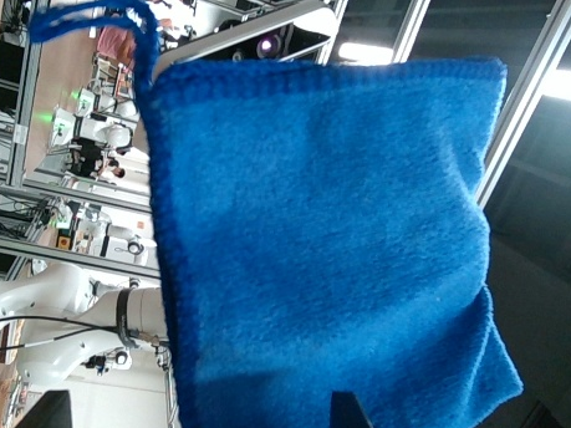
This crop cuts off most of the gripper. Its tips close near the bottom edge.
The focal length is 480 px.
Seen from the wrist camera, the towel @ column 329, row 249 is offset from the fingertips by 41 mm right.
